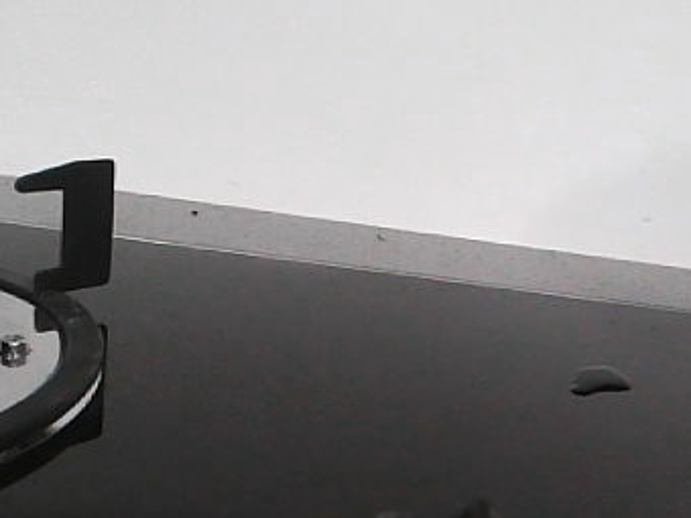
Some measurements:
**Question:** Quick sanity check: the spot at x=202, y=86 more than 40 cm out from the camera?
**Answer:** Yes.

**Question:** Which is at less depth: the spot at x=61, y=311 or the spot at x=224, y=171?
**Answer:** That's the spot at x=61, y=311.

**Question:** is the camera less than 100 cm away from the spot at x=608, y=114
**Answer:** Yes.

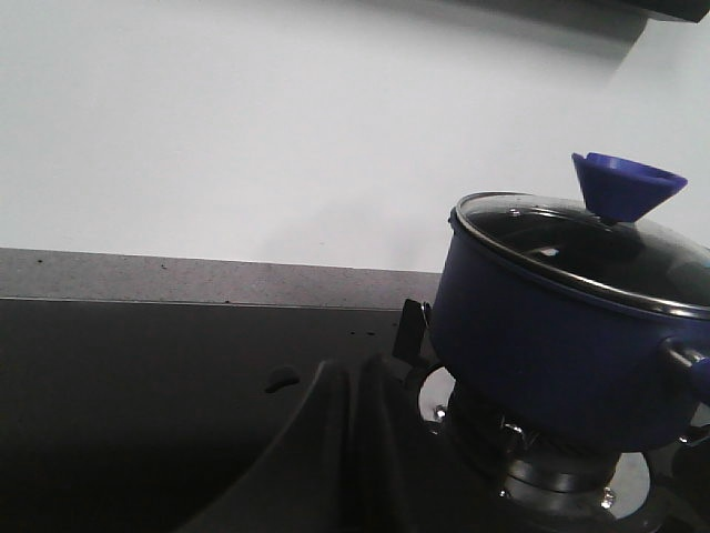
**Question:** Quick sanity check: the spot at x=10, y=203 more than 80 cm out from the camera?
**Answer:** No.

**Question:** Which is at less depth: the blue cone-shaped knob at x=627, y=187 or the spot at x=213, y=97?
**Answer:** That's the blue cone-shaped knob at x=627, y=187.

**Question:** is the camera less than 20 cm away from the spot at x=158, y=249
**Answer:** No.

